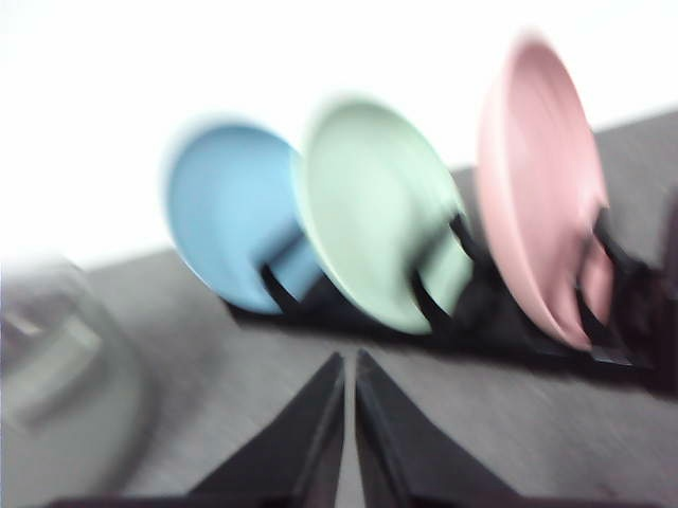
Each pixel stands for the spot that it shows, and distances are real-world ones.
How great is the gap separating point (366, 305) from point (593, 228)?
18.2 centimetres

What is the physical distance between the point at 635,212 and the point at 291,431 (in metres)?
0.501

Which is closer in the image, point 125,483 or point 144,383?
point 125,483

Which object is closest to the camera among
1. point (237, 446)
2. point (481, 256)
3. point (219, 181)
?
point (237, 446)

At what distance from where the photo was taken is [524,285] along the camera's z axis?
27.4cm

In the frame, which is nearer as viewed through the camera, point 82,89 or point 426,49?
point 426,49

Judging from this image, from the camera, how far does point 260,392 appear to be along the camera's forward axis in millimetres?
412

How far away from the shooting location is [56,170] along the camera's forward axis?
783mm

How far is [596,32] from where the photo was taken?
0.602 metres

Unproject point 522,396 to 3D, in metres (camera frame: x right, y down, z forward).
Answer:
(0.117, 0.096, 0.323)

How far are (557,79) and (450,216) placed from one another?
0.463ft

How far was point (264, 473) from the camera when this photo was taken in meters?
0.064

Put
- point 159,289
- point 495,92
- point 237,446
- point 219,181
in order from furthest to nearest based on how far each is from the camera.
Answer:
point 159,289 > point 219,181 > point 237,446 > point 495,92

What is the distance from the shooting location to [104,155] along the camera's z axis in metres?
0.761

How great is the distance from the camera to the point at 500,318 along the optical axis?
392 millimetres

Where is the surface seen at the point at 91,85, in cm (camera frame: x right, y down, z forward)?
(-37.5, -24.5, 70.4)

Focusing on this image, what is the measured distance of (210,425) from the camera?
0.394m

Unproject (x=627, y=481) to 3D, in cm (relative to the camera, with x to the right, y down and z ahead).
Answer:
(14.8, 12.1, 25.3)

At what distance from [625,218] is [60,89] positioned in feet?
2.500

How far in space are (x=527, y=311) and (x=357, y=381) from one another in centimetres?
21.9

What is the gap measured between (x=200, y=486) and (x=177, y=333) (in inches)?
20.62

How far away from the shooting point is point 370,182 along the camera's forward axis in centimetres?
40.7

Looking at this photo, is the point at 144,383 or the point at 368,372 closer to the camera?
the point at 368,372
